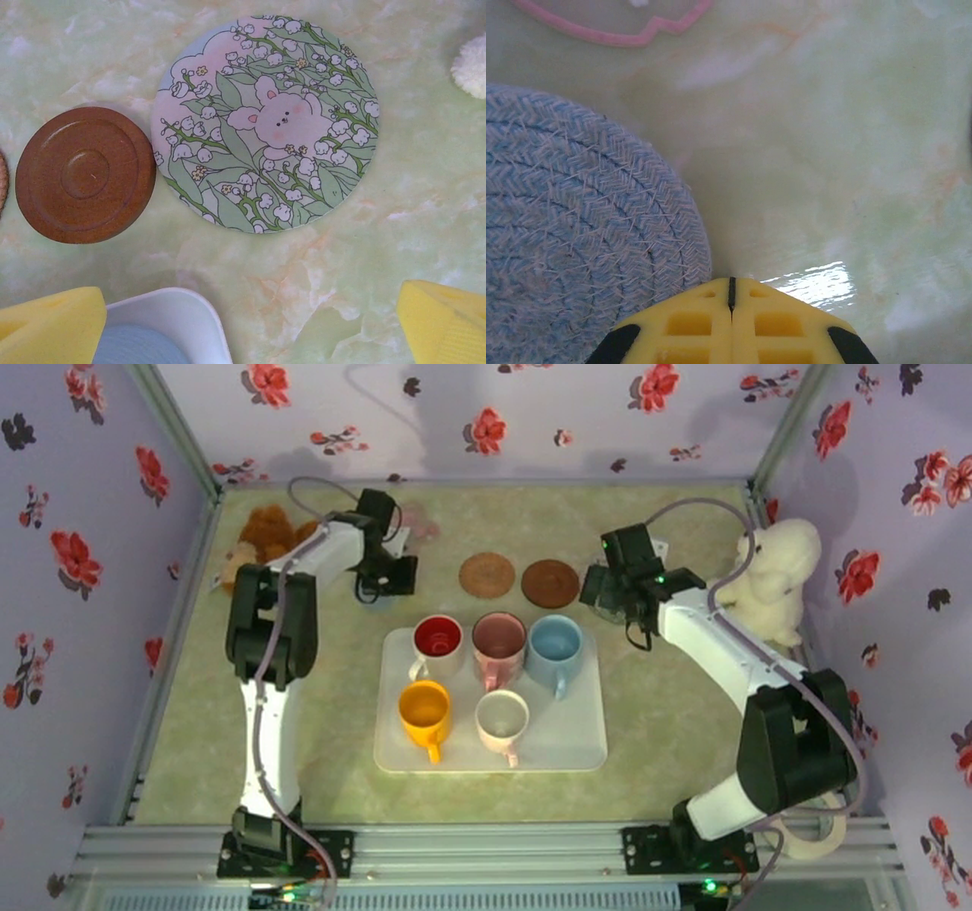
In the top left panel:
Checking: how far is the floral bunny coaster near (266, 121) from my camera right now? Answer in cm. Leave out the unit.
23.1
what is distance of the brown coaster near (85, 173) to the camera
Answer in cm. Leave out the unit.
23.1
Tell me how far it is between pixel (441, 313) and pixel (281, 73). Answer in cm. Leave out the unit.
20.5
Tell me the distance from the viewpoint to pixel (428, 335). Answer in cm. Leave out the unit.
7.9
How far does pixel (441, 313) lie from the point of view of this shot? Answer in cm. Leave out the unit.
7.4
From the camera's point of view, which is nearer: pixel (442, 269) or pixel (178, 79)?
pixel (442, 269)
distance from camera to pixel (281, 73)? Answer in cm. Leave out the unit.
23.8
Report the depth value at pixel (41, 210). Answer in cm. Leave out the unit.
22.5
